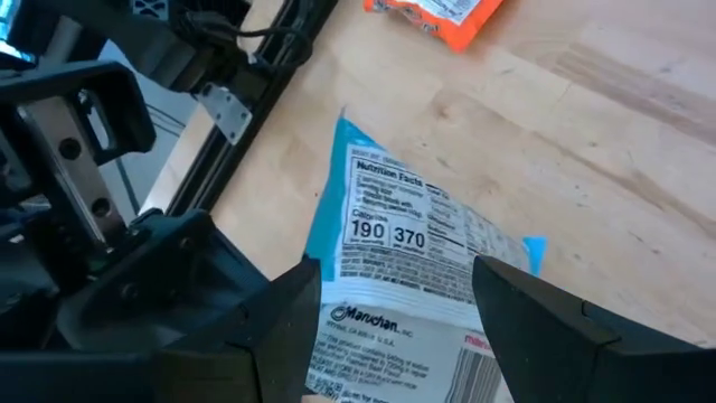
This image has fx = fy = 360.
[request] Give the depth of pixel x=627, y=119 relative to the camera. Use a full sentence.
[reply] From the lens, pixel x=627, y=119 is about 25.0 centimetres away.
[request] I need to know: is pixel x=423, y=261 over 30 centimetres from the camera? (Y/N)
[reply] N
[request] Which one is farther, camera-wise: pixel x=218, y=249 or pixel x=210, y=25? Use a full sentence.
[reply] Measured from the camera, the farther of pixel x=218, y=249 and pixel x=210, y=25 is pixel x=210, y=25.
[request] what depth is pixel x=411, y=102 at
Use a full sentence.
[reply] Looking through the camera, pixel x=411, y=102 is about 35.9 centimetres away.
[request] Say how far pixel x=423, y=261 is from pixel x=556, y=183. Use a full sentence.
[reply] Pixel x=423, y=261 and pixel x=556, y=183 are 19.2 centimetres apart.
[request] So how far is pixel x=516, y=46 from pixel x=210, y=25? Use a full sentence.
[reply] In the real scene, pixel x=516, y=46 and pixel x=210, y=25 are separated by 32.2 centimetres, point to point.
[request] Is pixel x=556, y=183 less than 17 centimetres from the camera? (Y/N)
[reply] N
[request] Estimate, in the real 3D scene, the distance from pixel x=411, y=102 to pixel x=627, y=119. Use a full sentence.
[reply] The distance separating pixel x=411, y=102 and pixel x=627, y=119 is roughly 17.9 centimetres.
